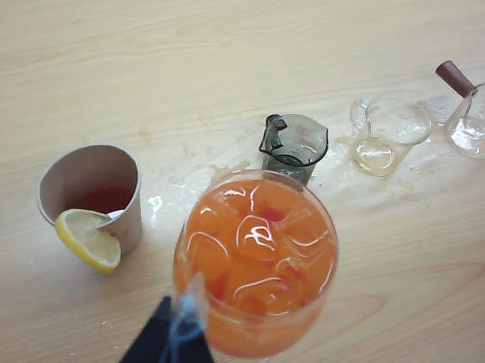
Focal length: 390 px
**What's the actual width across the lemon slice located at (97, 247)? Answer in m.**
Approx. 0.053 m.

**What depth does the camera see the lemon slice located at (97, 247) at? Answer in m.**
Approx. 0.269 m.

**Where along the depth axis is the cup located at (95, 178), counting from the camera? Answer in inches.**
Approx. 13.5 in.

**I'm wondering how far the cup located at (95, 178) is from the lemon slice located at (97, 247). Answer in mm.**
Approx. 88 mm.

